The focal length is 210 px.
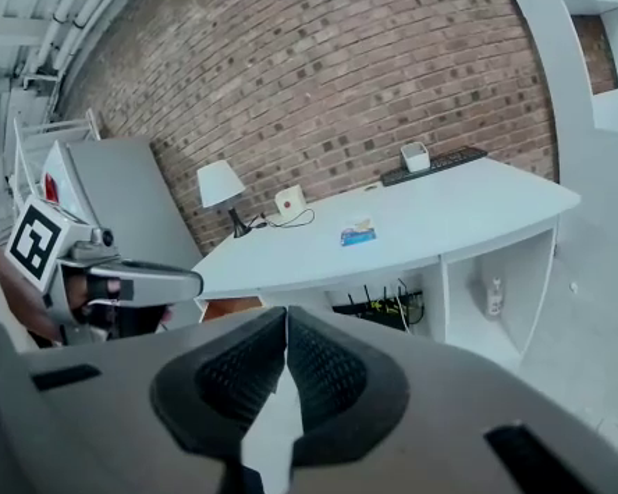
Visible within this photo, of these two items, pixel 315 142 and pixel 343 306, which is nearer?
pixel 315 142

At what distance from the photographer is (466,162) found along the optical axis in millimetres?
673

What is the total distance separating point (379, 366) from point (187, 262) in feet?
4.424

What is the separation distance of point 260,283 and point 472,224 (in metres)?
0.510

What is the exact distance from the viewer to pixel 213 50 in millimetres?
705

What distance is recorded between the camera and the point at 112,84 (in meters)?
0.837

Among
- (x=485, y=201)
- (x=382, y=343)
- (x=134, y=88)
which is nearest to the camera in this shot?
(x=382, y=343)

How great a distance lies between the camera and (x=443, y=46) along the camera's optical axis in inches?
22.11

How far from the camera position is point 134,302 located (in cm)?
16.0

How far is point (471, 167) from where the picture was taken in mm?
626

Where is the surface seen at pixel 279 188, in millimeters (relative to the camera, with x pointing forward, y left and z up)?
(1038, 152, 297)

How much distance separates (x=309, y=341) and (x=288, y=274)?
1.459 feet

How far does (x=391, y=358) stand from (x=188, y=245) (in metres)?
1.380

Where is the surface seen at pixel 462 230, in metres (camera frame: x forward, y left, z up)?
(0.395, -0.323, 0.024)

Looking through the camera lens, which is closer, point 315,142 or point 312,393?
point 312,393

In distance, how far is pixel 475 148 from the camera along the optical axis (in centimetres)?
70.6

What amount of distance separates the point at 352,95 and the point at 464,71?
1.696 ft

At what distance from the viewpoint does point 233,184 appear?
858 millimetres

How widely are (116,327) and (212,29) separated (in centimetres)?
128.6

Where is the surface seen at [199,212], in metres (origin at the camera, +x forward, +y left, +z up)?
(1.211, 0.688, 0.204)

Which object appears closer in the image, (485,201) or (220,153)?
(485,201)

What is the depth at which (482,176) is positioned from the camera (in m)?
0.539

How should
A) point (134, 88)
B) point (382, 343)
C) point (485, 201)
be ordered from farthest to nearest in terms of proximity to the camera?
point (134, 88), point (485, 201), point (382, 343)
